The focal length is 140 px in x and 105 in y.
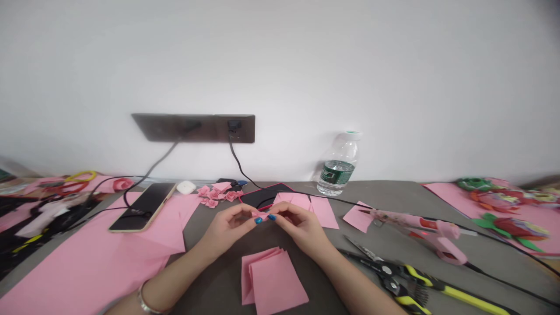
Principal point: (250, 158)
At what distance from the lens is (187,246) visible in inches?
10.13

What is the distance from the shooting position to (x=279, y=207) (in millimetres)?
248

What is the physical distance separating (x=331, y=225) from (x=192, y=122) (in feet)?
1.332

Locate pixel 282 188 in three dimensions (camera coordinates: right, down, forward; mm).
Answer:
(102, 126, 434)

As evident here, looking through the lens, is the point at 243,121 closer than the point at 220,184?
Yes

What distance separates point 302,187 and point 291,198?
0.257ft

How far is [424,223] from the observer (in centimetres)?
22.7

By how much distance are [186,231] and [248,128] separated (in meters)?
0.315

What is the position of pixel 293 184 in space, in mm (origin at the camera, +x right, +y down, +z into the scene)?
(130, 107, 415)

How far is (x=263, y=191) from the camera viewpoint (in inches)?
18.49

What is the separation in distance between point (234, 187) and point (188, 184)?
0.130 m

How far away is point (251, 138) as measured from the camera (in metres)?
0.309

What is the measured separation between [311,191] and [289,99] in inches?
46.42

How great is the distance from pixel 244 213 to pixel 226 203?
0.266 ft

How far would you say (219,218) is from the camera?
0.788ft

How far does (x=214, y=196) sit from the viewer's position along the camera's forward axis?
36.6 cm

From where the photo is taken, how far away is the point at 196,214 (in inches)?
12.53

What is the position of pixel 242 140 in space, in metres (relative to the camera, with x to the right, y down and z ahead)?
(-0.019, -0.056, 0.314)

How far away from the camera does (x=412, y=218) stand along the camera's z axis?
0.236m
